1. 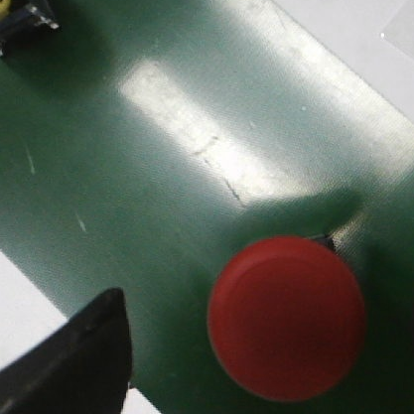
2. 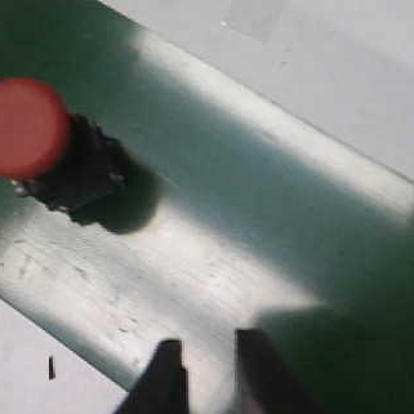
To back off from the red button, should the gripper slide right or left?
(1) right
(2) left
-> 1
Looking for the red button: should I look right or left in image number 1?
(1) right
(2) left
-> 1
